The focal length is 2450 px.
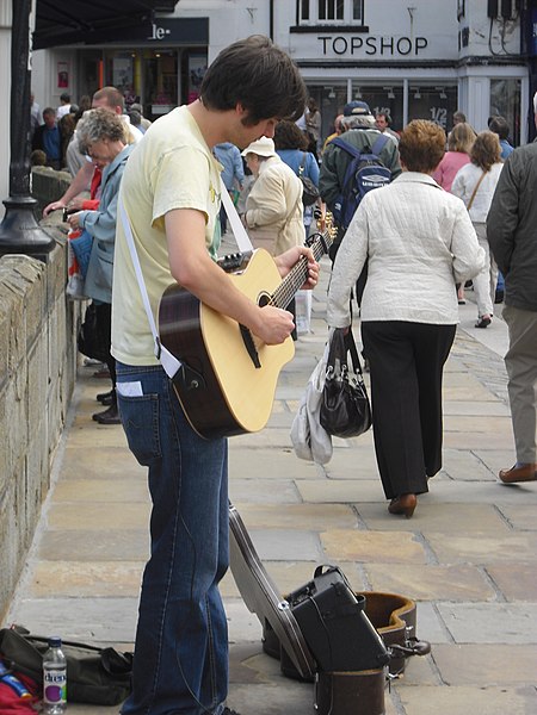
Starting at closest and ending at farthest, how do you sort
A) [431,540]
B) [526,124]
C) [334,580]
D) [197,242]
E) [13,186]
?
[197,242] → [334,580] → [431,540] → [13,186] → [526,124]

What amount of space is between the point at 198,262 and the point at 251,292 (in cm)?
56

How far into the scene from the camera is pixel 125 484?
11902mm

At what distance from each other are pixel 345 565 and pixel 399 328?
145 centimetres

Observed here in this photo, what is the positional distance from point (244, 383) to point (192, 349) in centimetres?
31

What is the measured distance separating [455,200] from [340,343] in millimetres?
823

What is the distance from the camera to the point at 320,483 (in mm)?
12176

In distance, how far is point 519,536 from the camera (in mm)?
10551

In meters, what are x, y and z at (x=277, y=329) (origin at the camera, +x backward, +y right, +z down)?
(-6.28, 0.02, -0.07)

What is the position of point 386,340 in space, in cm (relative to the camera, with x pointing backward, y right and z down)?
(-1085, 52, -8)

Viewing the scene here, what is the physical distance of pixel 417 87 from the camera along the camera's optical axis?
54.0 m

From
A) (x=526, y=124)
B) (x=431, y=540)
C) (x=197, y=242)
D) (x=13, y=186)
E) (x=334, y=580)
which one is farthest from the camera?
(x=526, y=124)

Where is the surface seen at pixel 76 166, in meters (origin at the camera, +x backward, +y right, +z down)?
(-21.41, -1.68, -1.68)

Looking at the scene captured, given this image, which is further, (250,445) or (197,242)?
(250,445)

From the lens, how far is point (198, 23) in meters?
53.9

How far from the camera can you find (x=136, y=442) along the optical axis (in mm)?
6353

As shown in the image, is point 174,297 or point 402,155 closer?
point 174,297

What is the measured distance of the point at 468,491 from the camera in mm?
11896

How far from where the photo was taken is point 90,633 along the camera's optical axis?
27.0ft

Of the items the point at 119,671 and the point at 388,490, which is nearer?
the point at 119,671

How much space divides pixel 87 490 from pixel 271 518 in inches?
44.2

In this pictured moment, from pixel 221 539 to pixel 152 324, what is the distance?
817mm

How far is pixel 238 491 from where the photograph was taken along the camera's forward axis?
38.7 feet
